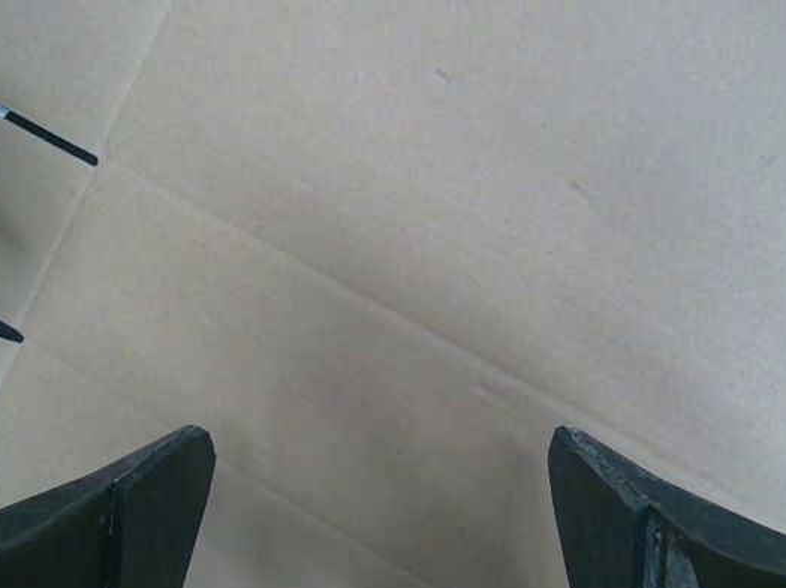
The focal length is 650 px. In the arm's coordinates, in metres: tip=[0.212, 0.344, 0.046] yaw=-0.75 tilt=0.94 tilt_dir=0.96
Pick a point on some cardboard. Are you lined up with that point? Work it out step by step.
Cardboard: at (449, 228)
Going straight down, the gripper lands at: (399, 435)
Error right in the image: about 0.015 m
Error up in the image: about 0.056 m
Image right, in the arm's axes = (cos(yaw), sin(yaw)) = (cos(-0.75), sin(-0.75)) = (0.732, -0.682)
Image up, in the arm's axes = (-sin(yaw), cos(yaw)) = (0.682, 0.732)
Move = error right * image right + error up * image up = 0.015 * (0.732, -0.682) + 0.056 * (0.682, 0.732) = (0.049, 0.031) m
Goal = tip + move = (0.212, 0.344) + (0.049, 0.031) = (0.261, 0.375) m
Distance to move = sqrt(0.049^2 + 0.031^2) = 0.058 m
Lined up (within 0.02 m)? 0.058 >= 0.02, so no
